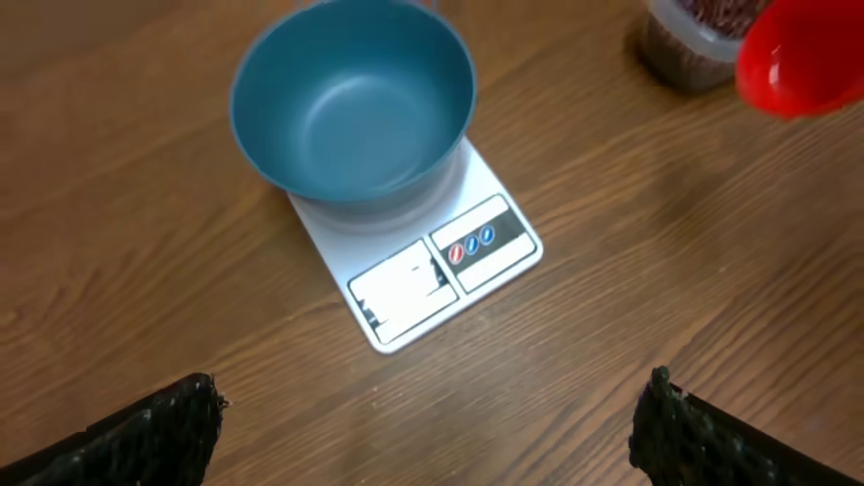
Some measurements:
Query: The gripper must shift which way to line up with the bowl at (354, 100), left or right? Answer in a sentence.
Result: Relative to the end effector, the bowl at (354, 100) falls on the left.
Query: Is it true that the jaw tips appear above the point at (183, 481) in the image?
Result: Yes.
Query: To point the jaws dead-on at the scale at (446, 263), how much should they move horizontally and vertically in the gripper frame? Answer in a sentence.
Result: Aligning the claw with the scale at (446, 263) in the gripper's own frame takes 1.0 cm right and 9.0 cm down.
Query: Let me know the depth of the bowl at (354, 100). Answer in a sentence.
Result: The camera's distance to the bowl at (354, 100) comes out to 36.0 cm.
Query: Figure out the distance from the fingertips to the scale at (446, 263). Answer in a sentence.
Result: Measured from the fingertips, the scale at (446, 263) is 24.3 cm away.
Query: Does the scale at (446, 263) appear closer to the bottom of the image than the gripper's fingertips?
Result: No.
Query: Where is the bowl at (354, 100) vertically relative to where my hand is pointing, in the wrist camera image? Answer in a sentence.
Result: Measured in the wrist cam image, the bowl at (354, 100)'s vertical distance from the end effector's aim line is 2.0 cm up.
